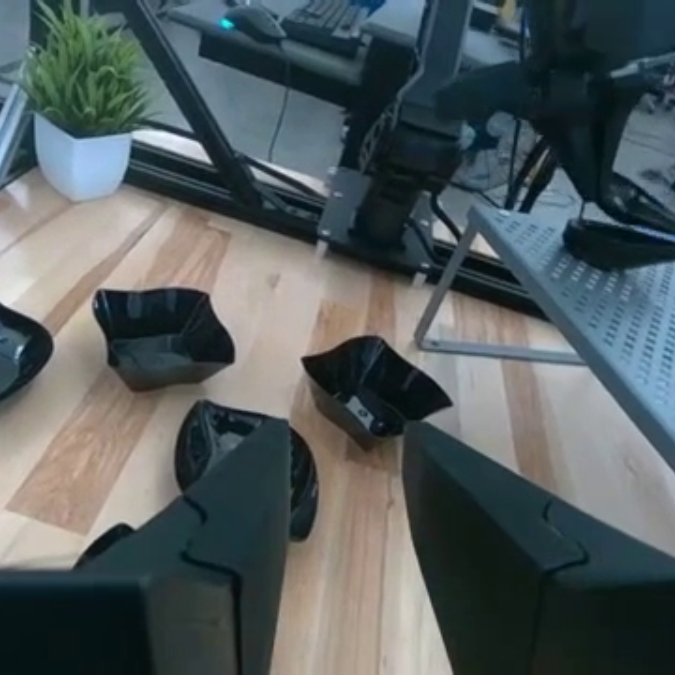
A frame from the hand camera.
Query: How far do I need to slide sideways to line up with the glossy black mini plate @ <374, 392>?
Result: 5.2 centimetres right
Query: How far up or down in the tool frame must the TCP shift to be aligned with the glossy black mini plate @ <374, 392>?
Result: 14.5 centimetres down
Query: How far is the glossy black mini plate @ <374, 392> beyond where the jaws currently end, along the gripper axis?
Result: 32.0 centimetres
